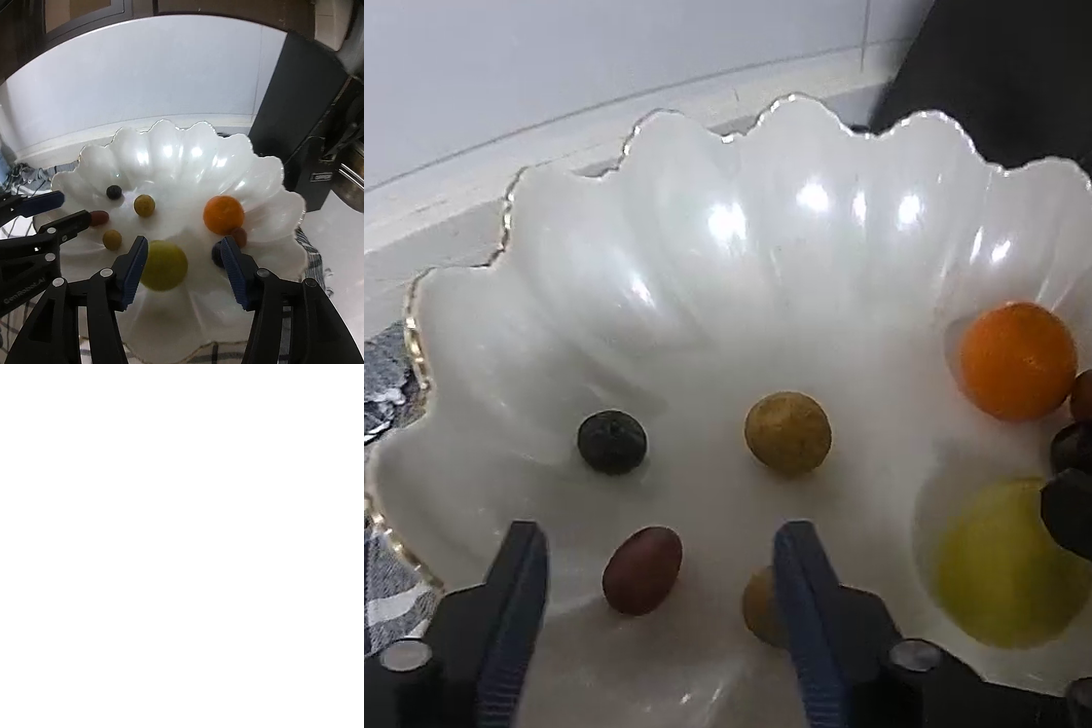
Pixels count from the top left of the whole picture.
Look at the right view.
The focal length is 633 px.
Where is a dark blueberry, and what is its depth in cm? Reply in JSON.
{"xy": [612, 441], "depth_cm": 20.0}
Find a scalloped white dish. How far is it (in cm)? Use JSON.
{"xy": [771, 212], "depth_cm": 25.2}
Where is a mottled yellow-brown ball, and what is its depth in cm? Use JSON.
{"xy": [789, 434], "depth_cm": 19.1}
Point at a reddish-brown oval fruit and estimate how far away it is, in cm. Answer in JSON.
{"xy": [643, 573], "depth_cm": 16.4}
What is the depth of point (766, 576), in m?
0.161
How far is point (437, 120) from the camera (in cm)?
23.7
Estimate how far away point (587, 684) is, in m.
0.136
